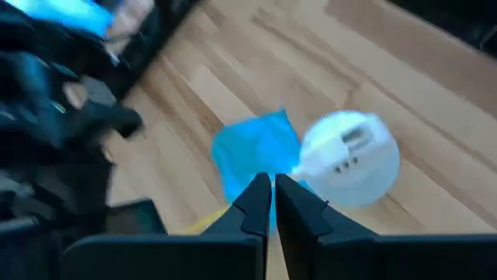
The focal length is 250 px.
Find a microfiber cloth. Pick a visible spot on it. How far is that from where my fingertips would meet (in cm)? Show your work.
Where the fingertips would meet: pixel (273, 186), depth ≈ 11.0 cm
Microfiber cloth: pixel (256, 146), depth ≈ 34.8 cm
Ahead = object depth - fingertip depth = 34.8 - 11.0 = 23.8 cm
Right of the fingertips ≈ -0.1 cm
Down from the fingertips ≈ -1.3 cm
Total distance = sqrt(ahead^2 + right^2 + down^2) = sqrt(23.8^2 + (-0.1)^2 + (-1.3)^2) = 23.8 cm
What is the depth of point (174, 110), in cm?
46.1
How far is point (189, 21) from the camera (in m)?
0.477
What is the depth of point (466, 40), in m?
0.277
